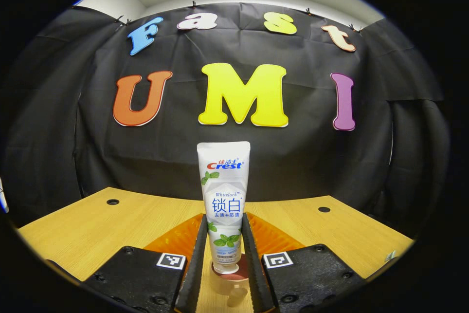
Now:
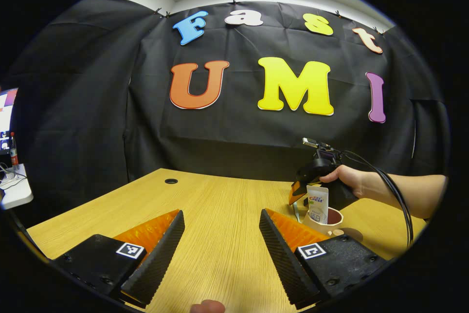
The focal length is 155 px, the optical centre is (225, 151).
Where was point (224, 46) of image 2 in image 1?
[171, 54]
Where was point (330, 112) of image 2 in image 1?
[284, 123]
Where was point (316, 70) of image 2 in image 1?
[269, 74]
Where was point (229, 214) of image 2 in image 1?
hidden
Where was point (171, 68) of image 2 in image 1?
[117, 81]
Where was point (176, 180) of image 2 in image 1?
[118, 201]
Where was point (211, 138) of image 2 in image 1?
[151, 156]
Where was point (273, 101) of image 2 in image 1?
[215, 114]
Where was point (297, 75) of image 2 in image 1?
[245, 82]
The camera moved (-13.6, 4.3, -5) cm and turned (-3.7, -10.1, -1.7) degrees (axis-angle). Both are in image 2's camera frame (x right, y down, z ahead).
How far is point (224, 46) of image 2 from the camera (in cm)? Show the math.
In image 1: (171, 54)
Lens distortion: too large to triangulate
Depth ≈ 61.3 cm
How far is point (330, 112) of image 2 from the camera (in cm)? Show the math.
In image 1: (284, 123)
Lens distortion: too large to triangulate
Depth ≈ 55.9 cm
